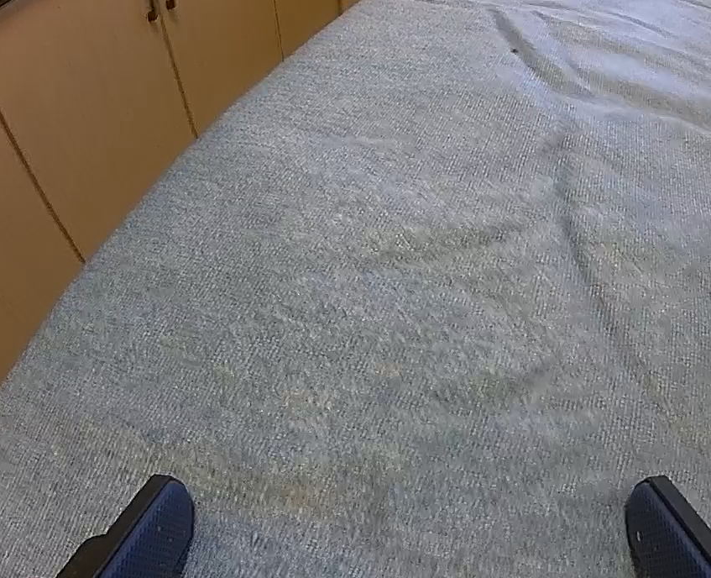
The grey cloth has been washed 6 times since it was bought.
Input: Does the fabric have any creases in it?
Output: Yes, several
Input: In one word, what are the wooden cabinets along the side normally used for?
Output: Storage
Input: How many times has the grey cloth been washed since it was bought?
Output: 6 times
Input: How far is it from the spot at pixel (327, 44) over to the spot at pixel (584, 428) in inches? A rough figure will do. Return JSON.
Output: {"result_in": 9}
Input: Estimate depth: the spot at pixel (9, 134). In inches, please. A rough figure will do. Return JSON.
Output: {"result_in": 25}
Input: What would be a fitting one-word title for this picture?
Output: Cloth
